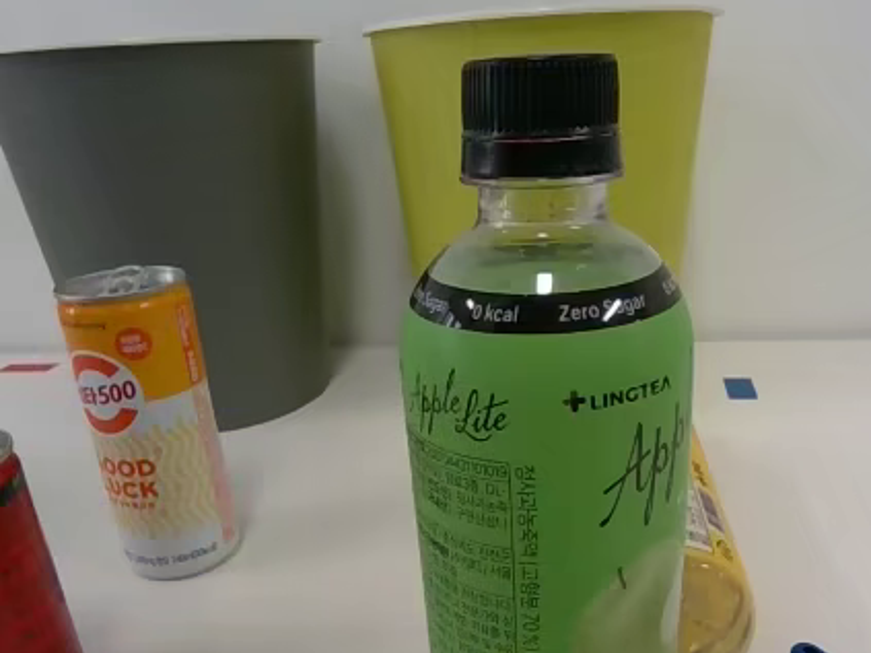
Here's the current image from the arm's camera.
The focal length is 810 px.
### width of the orange-and-white can? Tell me briefly.
I'd put it at 4.8 cm.

### Work out whether the gray bin or the yellow plastic bottle at pixel (719, 612) is the more distant one. Tell me briefly.
The gray bin.

### Need to know the nearer one: the orange-and-white can or the green plastic bottle at pixel (546, 384). Tell me briefly.
The green plastic bottle sits closer.

### How long is the orange-and-white can please? Tell me briefly.
13.8 cm or so.

